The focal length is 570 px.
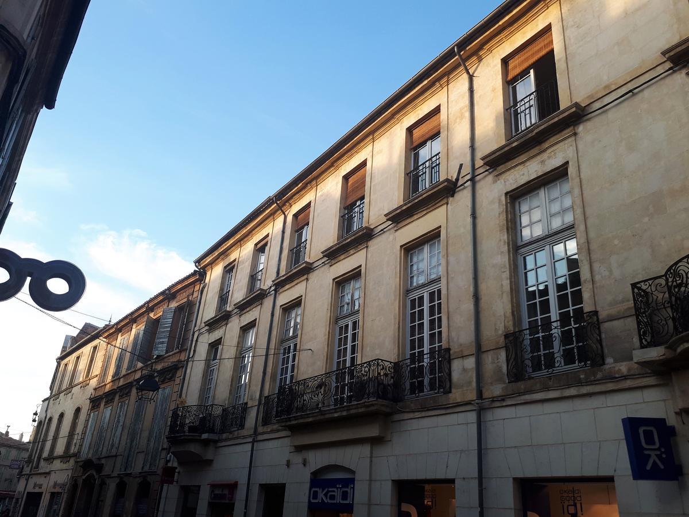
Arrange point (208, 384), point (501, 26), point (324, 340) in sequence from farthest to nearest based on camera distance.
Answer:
point (208, 384) → point (324, 340) → point (501, 26)

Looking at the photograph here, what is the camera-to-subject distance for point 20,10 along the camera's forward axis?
4.17 metres

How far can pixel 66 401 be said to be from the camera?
3166cm

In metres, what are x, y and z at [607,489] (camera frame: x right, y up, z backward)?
(3.18, -2.80, -6.93)

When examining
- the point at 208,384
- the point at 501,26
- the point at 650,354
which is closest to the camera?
the point at 650,354

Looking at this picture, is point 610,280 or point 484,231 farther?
point 484,231

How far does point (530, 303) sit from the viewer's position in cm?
870

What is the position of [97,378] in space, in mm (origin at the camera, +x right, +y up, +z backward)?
(-12229, -5951, -28344)

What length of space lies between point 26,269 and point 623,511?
6541 millimetres

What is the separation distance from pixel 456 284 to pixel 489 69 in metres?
4.39

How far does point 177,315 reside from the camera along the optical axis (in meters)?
22.4

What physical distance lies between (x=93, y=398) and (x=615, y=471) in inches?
1019

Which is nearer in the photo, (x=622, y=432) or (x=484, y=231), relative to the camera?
(x=622, y=432)

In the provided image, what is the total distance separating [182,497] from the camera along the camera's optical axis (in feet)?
53.8

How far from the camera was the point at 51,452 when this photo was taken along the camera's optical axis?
98.0ft

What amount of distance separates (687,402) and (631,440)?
0.73 meters

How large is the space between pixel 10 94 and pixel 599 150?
24.4 feet

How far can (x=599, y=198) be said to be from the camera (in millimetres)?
8062

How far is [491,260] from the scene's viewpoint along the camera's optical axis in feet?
30.7

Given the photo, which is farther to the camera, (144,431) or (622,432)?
(144,431)

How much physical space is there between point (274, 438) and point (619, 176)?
30.2ft

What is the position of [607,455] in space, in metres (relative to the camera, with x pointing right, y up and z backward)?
(3.14, -2.35, -6.82)

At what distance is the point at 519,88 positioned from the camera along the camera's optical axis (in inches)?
419
